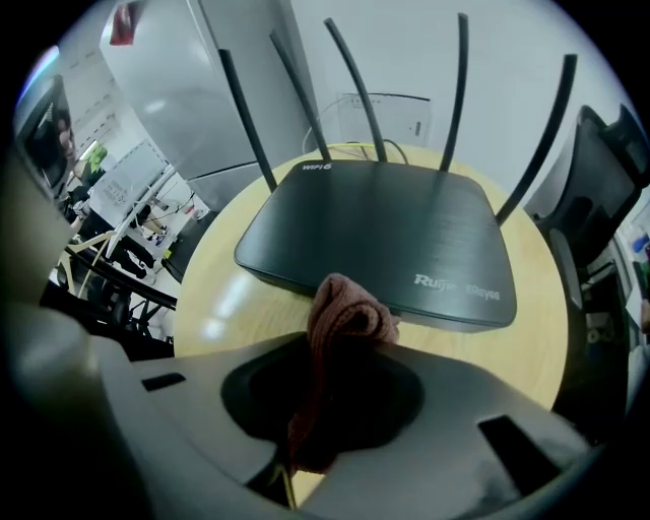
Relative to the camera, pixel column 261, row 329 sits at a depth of 12.9 centimeters.
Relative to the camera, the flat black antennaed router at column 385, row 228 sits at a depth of 11.5 centimeters.
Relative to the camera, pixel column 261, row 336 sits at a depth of 13.2 centimeters.
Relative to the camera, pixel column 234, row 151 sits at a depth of 39.0 centimeters.
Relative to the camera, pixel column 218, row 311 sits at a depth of 14.5 centimeters.
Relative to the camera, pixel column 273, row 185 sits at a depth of 18.1 centimeters.
